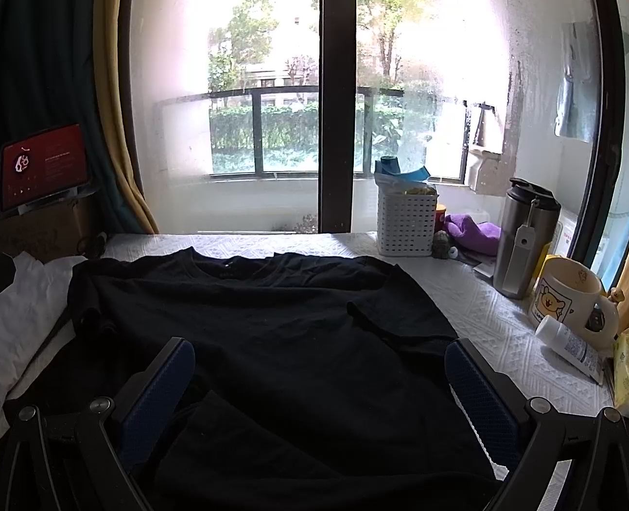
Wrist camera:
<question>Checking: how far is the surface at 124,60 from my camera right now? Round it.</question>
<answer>approximately 0.42 m</answer>
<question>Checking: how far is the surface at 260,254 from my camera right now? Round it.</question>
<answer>approximately 0.53 m</answer>
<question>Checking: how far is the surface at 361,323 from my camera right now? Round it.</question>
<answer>approximately 0.32 m</answer>
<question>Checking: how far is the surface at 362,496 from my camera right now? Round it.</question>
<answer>approximately 0.15 m</answer>
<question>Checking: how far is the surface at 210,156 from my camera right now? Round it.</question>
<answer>approximately 0.62 m</answer>
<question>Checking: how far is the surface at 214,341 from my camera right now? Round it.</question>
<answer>approximately 0.30 m</answer>
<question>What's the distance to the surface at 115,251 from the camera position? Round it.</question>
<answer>approximately 0.53 m</answer>
